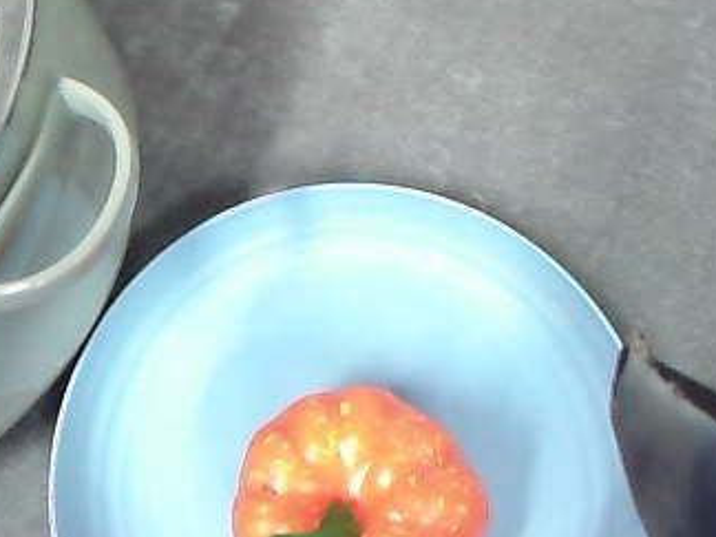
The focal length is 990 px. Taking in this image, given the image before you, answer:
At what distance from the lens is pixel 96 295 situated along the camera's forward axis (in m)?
0.335

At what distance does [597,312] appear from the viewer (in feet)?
1.135

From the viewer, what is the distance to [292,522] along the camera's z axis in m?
0.296

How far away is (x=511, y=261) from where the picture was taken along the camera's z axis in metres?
0.362

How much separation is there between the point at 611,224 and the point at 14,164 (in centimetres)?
22.3

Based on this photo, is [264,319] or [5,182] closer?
[5,182]

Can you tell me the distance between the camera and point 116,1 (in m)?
0.431

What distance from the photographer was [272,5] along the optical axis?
426 mm

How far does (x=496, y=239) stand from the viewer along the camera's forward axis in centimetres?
36.1

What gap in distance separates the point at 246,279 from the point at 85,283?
0.071m

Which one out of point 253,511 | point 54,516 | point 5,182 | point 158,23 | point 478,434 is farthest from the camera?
point 158,23

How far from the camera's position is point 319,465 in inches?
11.94

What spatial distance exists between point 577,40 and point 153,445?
0.763 ft

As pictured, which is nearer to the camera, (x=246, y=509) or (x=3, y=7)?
(x=3, y=7)

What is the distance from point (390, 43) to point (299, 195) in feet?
0.298

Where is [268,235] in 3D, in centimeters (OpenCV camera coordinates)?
(-3.4, -1.2, 37.3)

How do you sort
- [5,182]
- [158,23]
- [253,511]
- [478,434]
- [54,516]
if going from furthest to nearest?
[158,23], [478,434], [54,516], [253,511], [5,182]

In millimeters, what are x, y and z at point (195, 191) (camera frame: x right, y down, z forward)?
(-65, -31, 397)

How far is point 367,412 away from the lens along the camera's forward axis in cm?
30.7

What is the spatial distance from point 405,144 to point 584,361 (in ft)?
0.358

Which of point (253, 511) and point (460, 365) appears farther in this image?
point (460, 365)

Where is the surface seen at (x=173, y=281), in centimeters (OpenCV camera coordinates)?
(-6.8, 0.5, 36.7)

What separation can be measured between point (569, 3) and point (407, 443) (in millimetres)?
213
